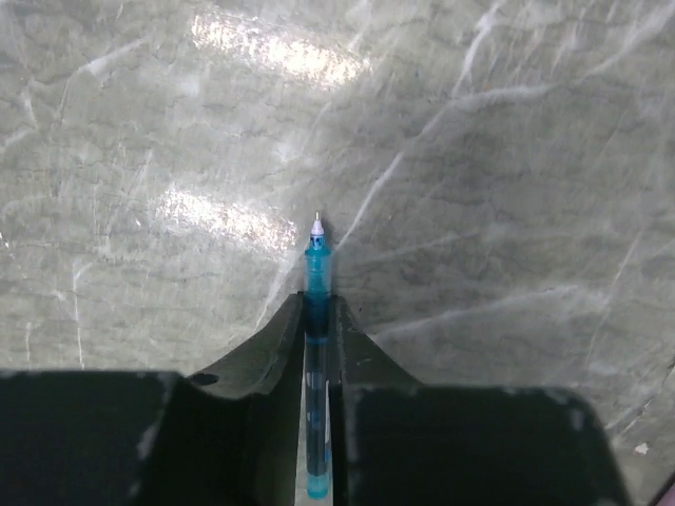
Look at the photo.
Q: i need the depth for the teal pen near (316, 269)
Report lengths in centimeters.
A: 14.5
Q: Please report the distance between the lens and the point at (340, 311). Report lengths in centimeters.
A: 12.3
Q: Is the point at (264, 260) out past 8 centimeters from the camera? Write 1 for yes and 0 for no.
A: 1
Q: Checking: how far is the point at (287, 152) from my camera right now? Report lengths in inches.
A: 5.4
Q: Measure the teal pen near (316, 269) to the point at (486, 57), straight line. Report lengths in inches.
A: 3.4
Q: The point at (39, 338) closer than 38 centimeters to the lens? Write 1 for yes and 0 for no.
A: 1
